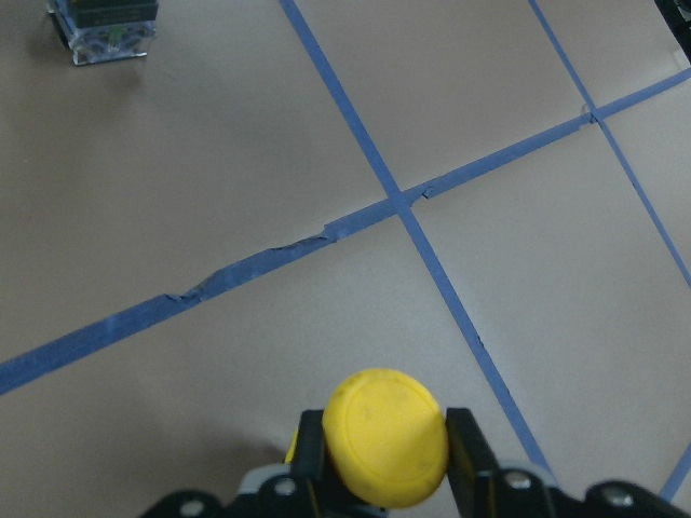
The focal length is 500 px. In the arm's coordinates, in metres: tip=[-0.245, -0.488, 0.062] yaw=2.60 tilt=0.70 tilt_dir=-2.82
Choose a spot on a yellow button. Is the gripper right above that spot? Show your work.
Yellow button: at (385, 437)
Where the gripper would land: (384, 439)
Gap right in the image ≈ -0.010 m
Gap up in the image ≈ 0.000 m
Image right, in the arm's axes = (cos(yaw), sin(yaw)) = (cos(2.60), sin(2.60)) = (-0.857, 0.516)
Image up, in the arm's axes = (-sin(yaw), cos(yaw)) = (-0.516, -0.857)
Move = gap right × image right + gap up × image up = -0.010 × (-0.857, 0.516) + 0.000 × (-0.516, -0.857) = (0.009, -0.005) m
Goal = tip + move = (-0.245, -0.488) + (0.009, -0.005) = (-0.236, -0.493) m
Length of the move = √(0.009² + (-0.005)²) = 0.010 m
Lined up (within 0.02 m)? 0.010 < 0.02, so yes
